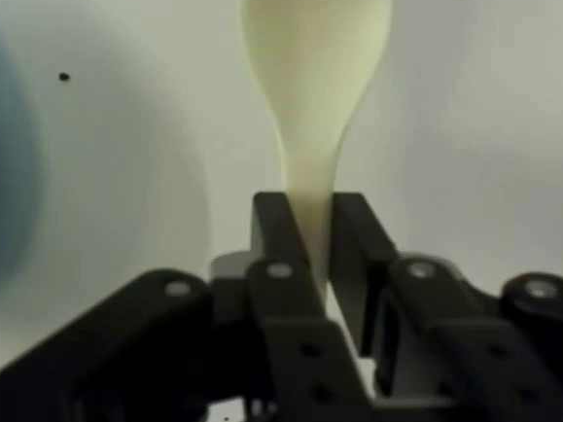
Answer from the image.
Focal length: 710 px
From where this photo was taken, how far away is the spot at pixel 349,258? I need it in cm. 15.4 centimeters.
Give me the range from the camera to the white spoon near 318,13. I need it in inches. 6.7 inches.
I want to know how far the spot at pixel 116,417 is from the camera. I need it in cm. 10.3 centimeters.
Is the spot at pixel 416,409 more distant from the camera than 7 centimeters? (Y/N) Y.
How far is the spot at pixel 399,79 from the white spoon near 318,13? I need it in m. 0.083 meters.
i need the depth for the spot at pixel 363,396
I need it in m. 0.093 meters.
